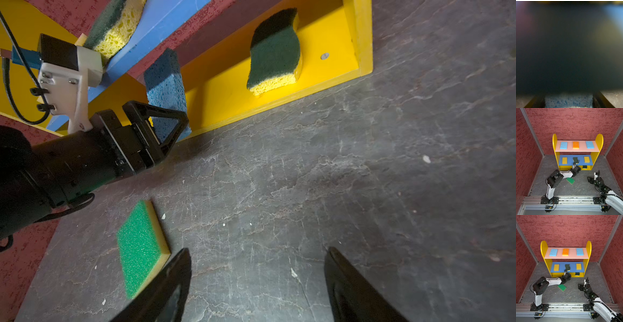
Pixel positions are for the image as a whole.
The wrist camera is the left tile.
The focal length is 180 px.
What is the distance between the bright green sponge @ <140, 248> and the floor @ <335, 167>, measured point to point? I need it in meters. No need to be exact. Use a full sentence.

From the bright green sponge @ <140, 248> to the floor @ <335, 167> it is 0.28 m.

is the floor @ <335, 167> further away than 0.09 m from cam
Yes or no?

Yes

Camera distance of the bright green sponge @ <140, 248>? I need it in meters. No need to be exact. Use a full sentence.

The range from the camera to the bright green sponge @ <140, 248> is 0.26 m.

What depth does the camera see the blue sponge @ <164, 92> at? I need it in meters. No need to be exact. Use a full sentence.

The z-distance from the camera to the blue sponge @ <164, 92> is 0.27 m.

Identify the one closer to the camera: the shelf @ <223, 92> or the wavy dark green sponge @ <275, 53>. Use a full sentence.

Between the shelf @ <223, 92> and the wavy dark green sponge @ <275, 53>, the lens is nearest to the wavy dark green sponge.

Would you say the spot at <141, 182> or the spot at <163, 215> is farther from the camera? Use a full sentence.

Of the pair the spot at <141, 182> and the spot at <163, 215>, the one farther out is the spot at <141, 182>.

What's farther from the viewpoint: the spot at <265, 21> or the spot at <175, 22>? Use a full sentence.

Checking the spot at <265, 21> against the spot at <175, 22>, the farther from the camera turns out to be the spot at <265, 21>.

In terms of distance from the camera, by what margin does the spot at <307, 98> exceed the spot at <315, 257>? I need it in meters. No need to be exact. Use a full sentence.

The depth gap between the spot at <315, 257> and the farther spot at <307, 98> is 0.07 m.

